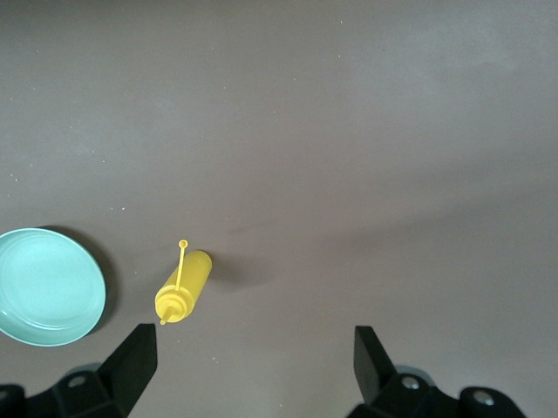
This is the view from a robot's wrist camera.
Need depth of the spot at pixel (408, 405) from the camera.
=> ~9.6 cm
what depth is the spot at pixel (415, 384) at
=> ~10.4 cm
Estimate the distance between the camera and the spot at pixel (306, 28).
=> ~47.5 cm
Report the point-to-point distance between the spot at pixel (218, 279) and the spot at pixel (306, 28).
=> ~40.3 cm
